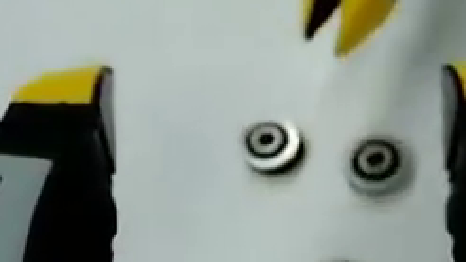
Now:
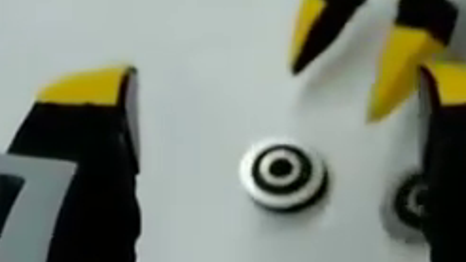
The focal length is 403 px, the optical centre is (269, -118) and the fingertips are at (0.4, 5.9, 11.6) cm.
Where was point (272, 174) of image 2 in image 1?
[260, 143]
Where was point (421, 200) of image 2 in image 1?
[373, 155]
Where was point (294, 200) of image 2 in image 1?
[279, 162]
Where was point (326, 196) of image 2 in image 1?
[305, 158]
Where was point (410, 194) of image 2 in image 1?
[362, 153]
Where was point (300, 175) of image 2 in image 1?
[281, 144]
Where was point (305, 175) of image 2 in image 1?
[285, 144]
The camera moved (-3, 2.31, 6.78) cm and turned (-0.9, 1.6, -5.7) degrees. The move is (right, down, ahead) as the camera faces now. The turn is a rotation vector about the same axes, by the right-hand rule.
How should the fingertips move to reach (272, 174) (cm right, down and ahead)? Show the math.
In image 1: (260, 143)
Lens distortion: too large to triangulate
Depth ≈ 15.9 cm
Right of the camera ≈ 0.1 cm
Down from the camera ≈ 14.2 cm
From the fingertips = (right, down, depth) - fingertips = (0.1, 14.2, 15.9) - (0.4, 5.9, 11.6) = (-0.3, 8.3, 4.3) cm
Between the fingers? no
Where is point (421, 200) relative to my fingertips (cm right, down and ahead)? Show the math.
In image 1: (373, 155)
Lens distortion: too large to triangulate
Depth ≈ 13.4 cm
Right of the camera ≈ 7.1 cm
Down from the camera ≈ 14.8 cm
From the fingertips = (right, down, depth) - fingertips = (7.1, 14.8, 13.4) - (0.4, 5.9, 11.6) = (6.7, 8.9, 1.8) cm
Between the fingers? no
